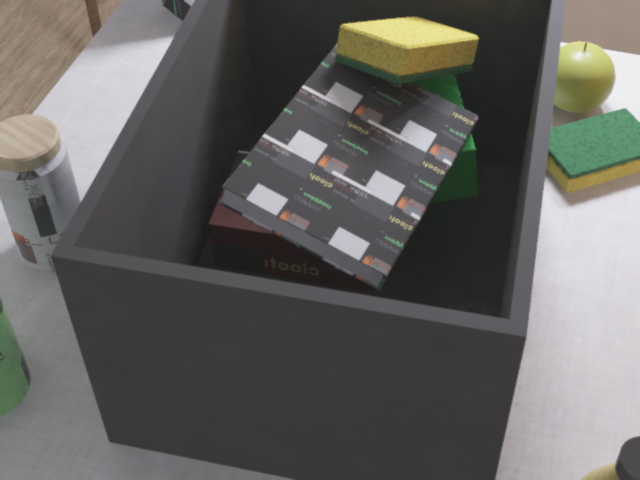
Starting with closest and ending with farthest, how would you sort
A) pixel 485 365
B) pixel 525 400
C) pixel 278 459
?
pixel 485 365, pixel 278 459, pixel 525 400

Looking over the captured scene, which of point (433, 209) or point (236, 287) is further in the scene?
point (433, 209)

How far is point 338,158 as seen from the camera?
2.463 feet

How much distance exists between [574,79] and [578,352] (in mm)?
311

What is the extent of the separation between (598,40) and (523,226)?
767mm

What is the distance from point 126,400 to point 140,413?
0.055 ft

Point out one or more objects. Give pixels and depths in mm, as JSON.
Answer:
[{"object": "book", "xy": [350, 168], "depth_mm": 747}]

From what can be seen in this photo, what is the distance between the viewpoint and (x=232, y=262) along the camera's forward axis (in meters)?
0.91

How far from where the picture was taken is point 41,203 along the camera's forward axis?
85.1 cm

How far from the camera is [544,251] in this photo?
92.7 centimetres

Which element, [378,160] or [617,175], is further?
[617,175]

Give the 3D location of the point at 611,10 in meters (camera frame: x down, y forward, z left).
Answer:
(-0.297, 1.290, -0.377)

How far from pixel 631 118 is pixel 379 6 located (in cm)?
30.0

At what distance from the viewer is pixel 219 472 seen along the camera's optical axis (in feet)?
2.54

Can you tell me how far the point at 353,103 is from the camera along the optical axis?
2.594 feet

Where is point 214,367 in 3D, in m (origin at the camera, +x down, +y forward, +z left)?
(0.087, 0.682, 0.072)

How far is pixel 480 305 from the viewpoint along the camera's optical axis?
2.887ft

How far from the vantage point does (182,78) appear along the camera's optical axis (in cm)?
79.6
